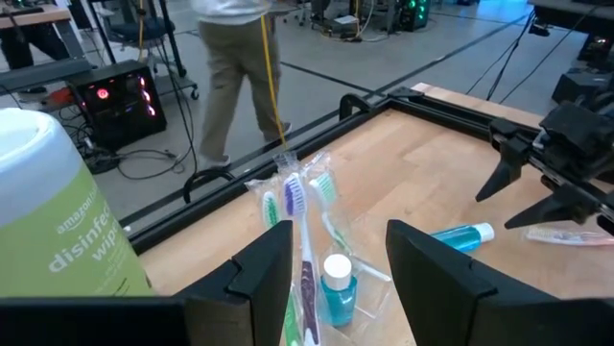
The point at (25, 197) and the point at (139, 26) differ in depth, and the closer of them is the point at (25, 197).
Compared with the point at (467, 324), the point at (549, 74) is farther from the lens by 10.1 feet.
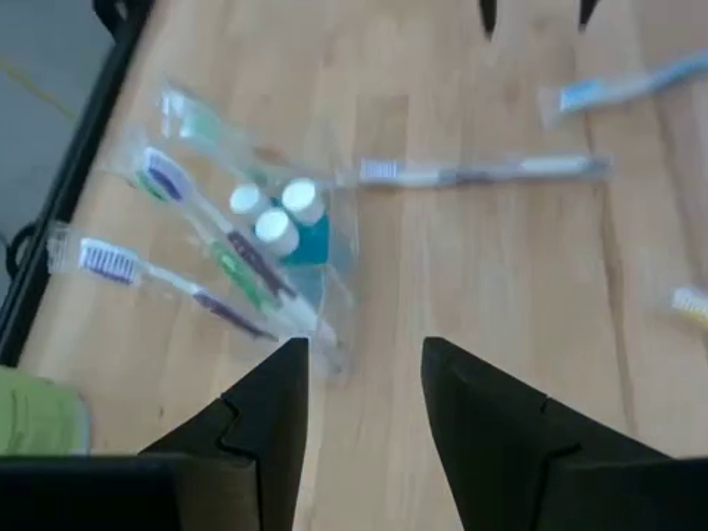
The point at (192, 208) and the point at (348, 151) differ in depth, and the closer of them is the point at (192, 208).
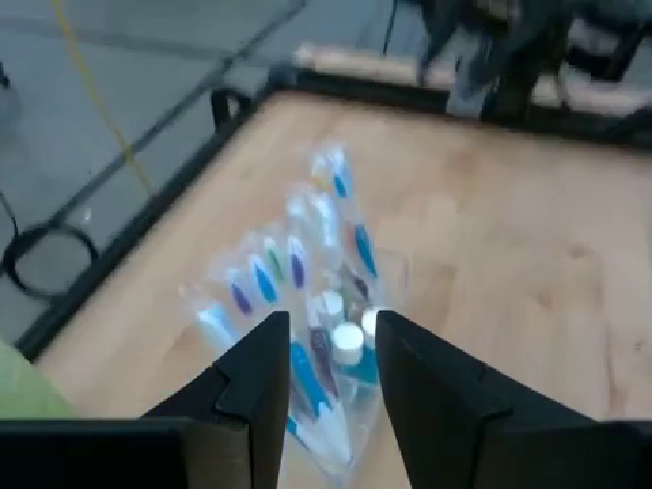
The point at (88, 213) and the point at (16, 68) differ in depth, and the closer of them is the point at (88, 213).
